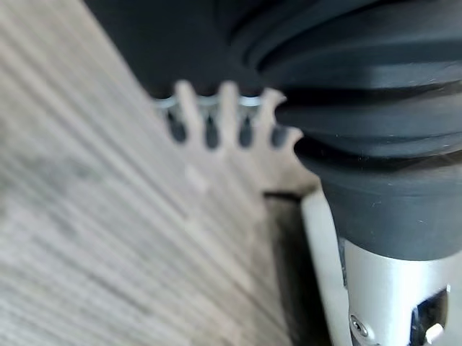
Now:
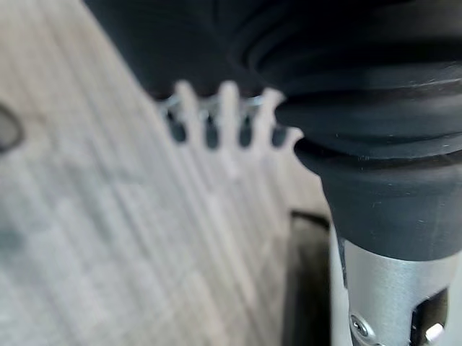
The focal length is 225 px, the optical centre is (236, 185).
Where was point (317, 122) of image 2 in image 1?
on the gripper
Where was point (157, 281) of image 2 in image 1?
[166, 325]
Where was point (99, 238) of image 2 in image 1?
[98, 325]
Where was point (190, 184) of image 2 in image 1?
[165, 221]
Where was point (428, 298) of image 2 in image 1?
on the gripper
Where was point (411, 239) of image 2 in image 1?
on the gripper
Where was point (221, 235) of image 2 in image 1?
[209, 250]
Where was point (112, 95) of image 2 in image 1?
[40, 172]
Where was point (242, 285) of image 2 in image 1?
[239, 281]
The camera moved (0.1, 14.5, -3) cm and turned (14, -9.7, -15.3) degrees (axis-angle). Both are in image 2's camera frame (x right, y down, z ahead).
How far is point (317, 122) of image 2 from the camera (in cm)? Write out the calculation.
Same point in image 1: it moves with the camera, so can't triangulate
Depth by eye: about 7.1 cm
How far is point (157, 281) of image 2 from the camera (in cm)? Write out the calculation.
Same point in image 1: (166, 325)
Lens distortion: small
With the camera's turn undone = (166, 325) rotated by (-14, 9.7, 15.3) degrees = (150, 380)
Shift in y = 380 - 281 = 99 px
Pixels from centre = 380 - 185 = 195 px
Depth = (focal length * move down - pixels from centre * move ahead) / shift = (225 * 14.5 - 195 * (-3)) / 99 = (3262.5 - (-585)) / 99 = 3847.5 / 99 = 38.9 cm
